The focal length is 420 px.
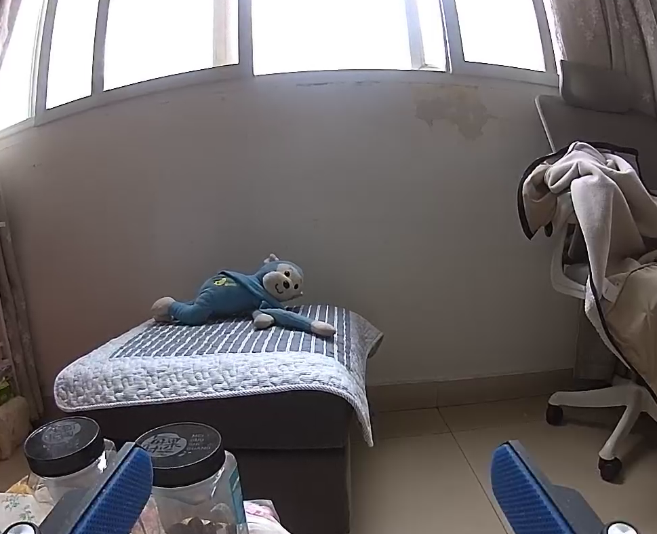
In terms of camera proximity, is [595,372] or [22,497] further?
[595,372]

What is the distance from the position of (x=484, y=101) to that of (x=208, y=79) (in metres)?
0.844

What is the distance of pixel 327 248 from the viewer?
1.225m

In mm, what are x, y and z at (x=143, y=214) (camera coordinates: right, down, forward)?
(-564, -175, 1196)

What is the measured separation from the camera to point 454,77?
3.862 feet

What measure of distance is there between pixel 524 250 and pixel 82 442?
4.177 feet

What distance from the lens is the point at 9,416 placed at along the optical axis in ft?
3.240

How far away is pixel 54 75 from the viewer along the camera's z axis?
1.147 m

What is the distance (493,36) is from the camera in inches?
46.92

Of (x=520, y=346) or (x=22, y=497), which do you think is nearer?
(x=22, y=497)

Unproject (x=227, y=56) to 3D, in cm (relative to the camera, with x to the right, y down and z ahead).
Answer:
(-31.4, -68.3, 119.5)

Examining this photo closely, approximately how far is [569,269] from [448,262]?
1.209 ft

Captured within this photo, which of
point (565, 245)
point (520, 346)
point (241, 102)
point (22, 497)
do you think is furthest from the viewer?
point (520, 346)

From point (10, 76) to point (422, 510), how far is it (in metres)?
1.966

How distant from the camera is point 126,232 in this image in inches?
47.25

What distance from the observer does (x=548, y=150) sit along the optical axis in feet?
3.938

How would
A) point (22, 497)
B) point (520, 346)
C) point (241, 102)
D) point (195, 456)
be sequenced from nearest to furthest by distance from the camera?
point (195, 456) < point (22, 497) < point (241, 102) < point (520, 346)

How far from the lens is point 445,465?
94.0 centimetres

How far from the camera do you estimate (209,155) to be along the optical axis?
1.185m

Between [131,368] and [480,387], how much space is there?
3.499 feet

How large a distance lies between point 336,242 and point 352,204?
12.0 cm

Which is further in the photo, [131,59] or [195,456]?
[131,59]

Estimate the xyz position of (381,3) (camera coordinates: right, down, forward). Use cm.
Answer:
(17.4, -89.0, 119.5)
